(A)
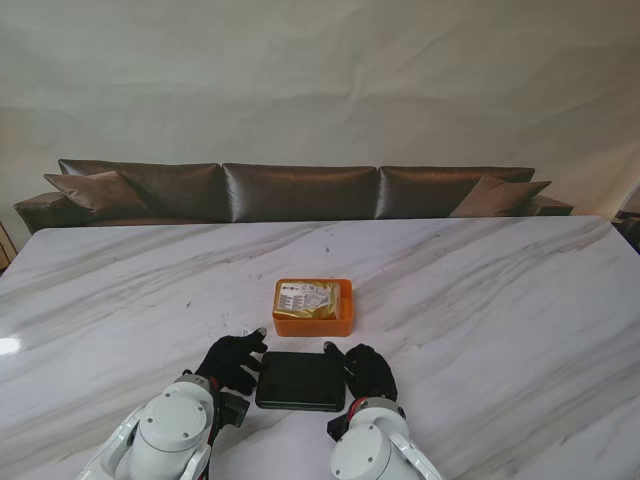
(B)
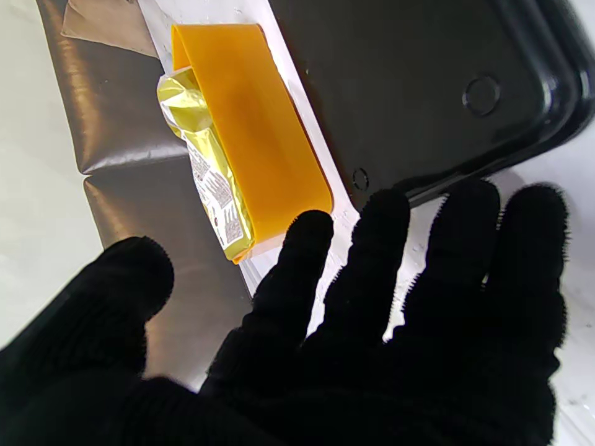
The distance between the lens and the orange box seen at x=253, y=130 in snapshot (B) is 22.0 cm.
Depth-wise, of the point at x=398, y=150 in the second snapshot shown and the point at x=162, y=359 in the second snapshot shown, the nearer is the point at x=398, y=150 in the second snapshot shown.
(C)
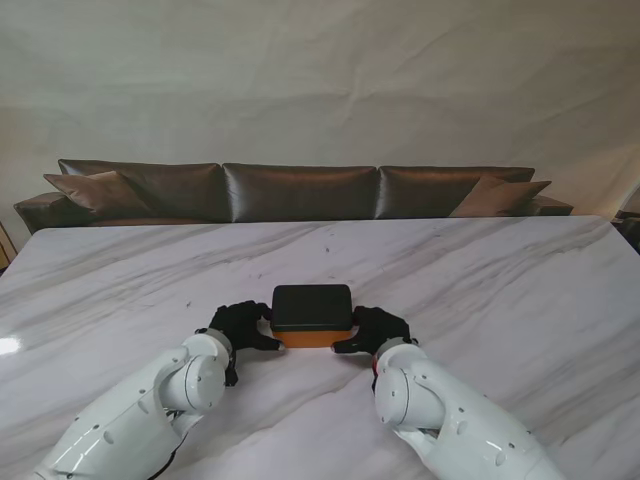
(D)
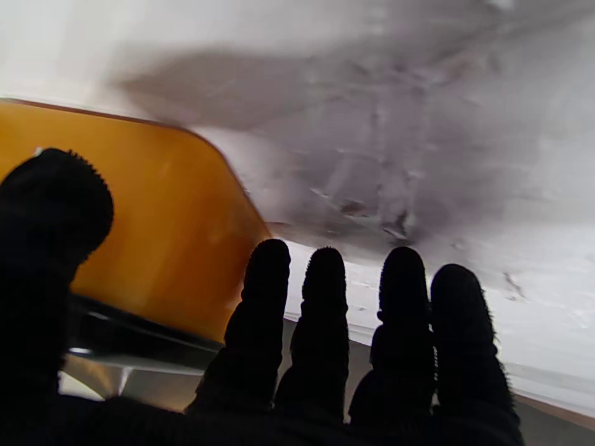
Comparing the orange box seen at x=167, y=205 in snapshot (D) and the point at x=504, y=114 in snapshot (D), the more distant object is the orange box seen at x=167, y=205 in snapshot (D).
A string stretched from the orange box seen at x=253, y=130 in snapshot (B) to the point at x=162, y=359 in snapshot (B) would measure 40.9 cm.
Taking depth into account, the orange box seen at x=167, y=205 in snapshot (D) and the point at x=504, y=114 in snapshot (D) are 8.7 cm apart.
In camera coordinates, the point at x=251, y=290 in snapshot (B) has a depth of 53.4 cm.
